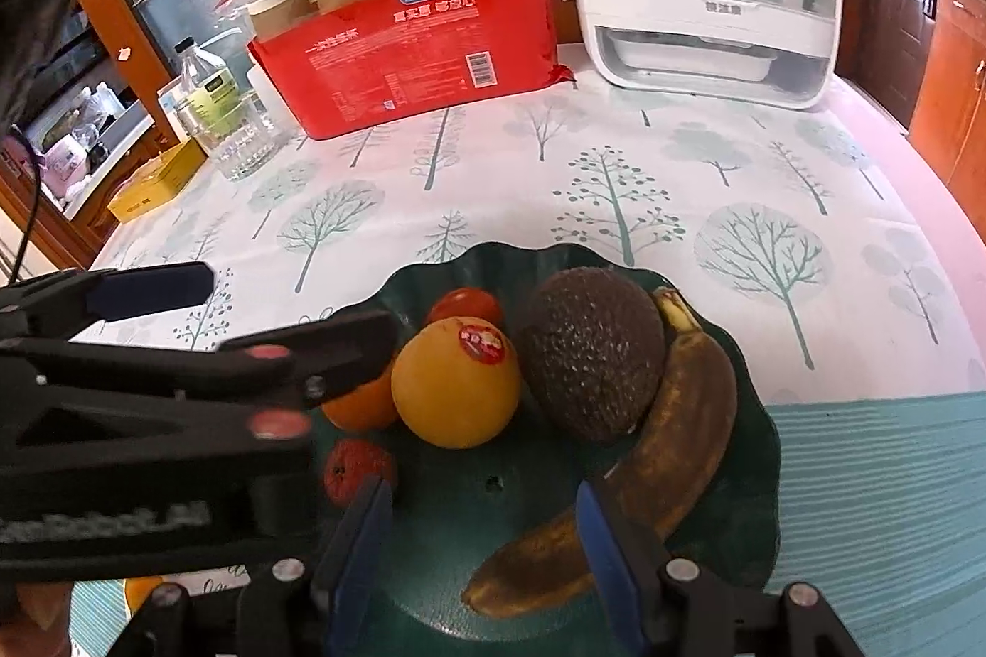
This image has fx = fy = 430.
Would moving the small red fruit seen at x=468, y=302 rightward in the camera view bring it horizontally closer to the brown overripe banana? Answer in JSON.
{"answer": "yes"}
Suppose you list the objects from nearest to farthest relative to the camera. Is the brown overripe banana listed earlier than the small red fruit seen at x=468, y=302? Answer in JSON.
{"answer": "yes"}
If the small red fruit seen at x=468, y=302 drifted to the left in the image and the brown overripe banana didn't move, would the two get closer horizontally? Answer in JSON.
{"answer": "no"}
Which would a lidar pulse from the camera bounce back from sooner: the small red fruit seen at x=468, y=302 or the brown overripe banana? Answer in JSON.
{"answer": "the brown overripe banana"}
